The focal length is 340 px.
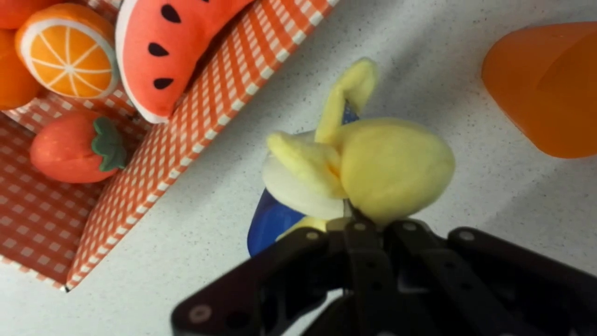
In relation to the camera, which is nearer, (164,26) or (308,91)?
(164,26)

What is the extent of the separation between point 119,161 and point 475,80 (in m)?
0.28

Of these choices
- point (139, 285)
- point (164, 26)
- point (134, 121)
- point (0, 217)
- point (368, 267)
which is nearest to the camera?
point (368, 267)

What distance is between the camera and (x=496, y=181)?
0.32 m

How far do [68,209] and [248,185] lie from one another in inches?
5.40

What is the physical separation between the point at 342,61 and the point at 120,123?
0.591ft

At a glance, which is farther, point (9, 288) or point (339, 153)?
point (9, 288)

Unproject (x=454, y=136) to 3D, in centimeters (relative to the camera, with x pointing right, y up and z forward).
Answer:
(13.2, 2.8, 29.1)

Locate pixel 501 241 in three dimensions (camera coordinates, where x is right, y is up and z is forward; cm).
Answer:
(6.9, -2.5, 11.8)

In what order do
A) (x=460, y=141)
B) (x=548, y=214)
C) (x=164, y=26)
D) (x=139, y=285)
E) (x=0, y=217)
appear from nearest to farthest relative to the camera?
(x=164, y=26), (x=0, y=217), (x=460, y=141), (x=548, y=214), (x=139, y=285)

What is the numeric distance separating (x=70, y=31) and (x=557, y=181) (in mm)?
401

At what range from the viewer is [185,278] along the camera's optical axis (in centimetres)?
36.2

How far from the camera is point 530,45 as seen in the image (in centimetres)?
20.4

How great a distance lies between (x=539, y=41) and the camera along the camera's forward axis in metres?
0.20

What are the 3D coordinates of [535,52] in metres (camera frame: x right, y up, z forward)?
(0.133, 0.066, 0.193)

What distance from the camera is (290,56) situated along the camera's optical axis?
25.5 centimetres

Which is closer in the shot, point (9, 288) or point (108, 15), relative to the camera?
point (108, 15)

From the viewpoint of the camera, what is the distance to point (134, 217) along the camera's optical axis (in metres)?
0.20

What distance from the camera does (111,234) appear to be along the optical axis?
0.21 metres

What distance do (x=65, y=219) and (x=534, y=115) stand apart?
0.31 m

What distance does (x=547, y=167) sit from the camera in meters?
0.31

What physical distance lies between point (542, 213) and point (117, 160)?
0.38 m

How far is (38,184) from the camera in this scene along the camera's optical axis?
0.805 feet
